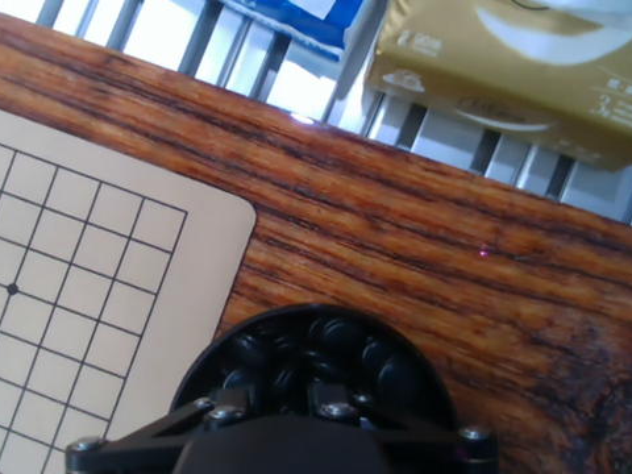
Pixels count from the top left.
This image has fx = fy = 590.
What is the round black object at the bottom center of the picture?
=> It is a bowl holding glossy black pieces.
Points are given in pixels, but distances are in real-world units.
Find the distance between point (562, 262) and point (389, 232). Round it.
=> About 0.09 metres apart.
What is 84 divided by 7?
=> 84 divided by 7 is 12.
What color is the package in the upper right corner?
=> The package in the upper right corner is gold.
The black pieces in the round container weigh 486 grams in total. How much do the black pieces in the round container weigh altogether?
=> They weigh 486 grams altogether.
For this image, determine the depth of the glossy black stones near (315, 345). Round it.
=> Approximately 0.26 metres.
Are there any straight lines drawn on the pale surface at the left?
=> Yes, there are.
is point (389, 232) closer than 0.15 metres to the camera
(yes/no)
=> no
